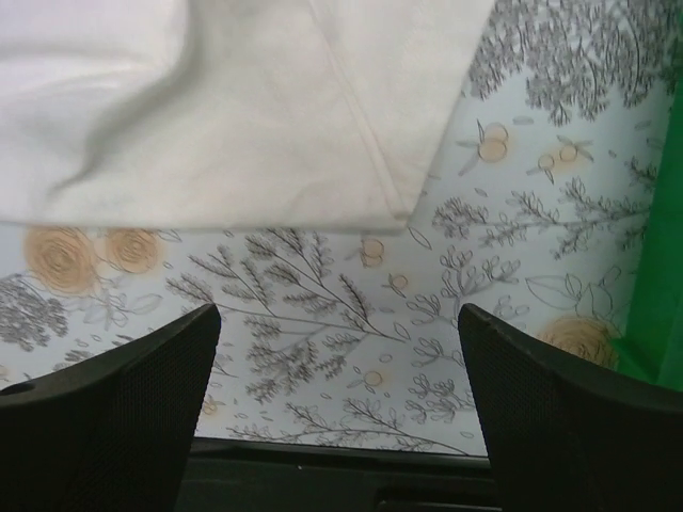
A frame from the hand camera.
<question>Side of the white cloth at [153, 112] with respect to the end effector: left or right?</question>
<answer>left</answer>
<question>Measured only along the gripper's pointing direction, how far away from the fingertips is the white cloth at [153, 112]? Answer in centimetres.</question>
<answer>8.8 centimetres</answer>
